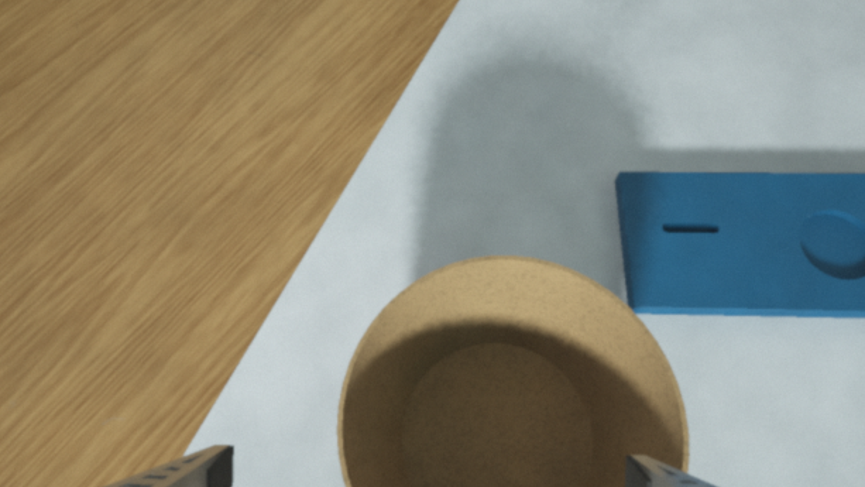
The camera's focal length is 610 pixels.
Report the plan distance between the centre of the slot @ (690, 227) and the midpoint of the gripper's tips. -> 16 centimetres
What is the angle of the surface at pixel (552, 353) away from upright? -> 16°
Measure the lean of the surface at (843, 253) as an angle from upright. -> 90°
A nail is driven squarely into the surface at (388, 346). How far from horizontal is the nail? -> 8°
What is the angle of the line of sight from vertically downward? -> 22°
